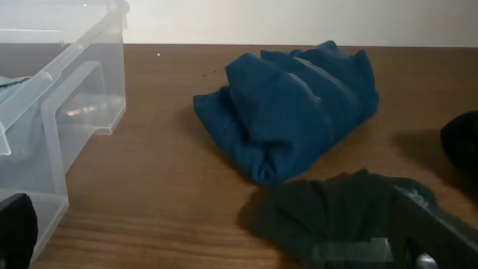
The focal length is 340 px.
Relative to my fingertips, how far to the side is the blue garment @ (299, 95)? 9.2 centimeters right
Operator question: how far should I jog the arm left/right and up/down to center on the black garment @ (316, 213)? 9.1 centimeters right, 12.1 centimeters down
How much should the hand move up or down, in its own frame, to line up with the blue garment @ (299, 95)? 6.1 centimeters down
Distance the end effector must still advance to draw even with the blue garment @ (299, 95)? approximately 20.4 centimeters
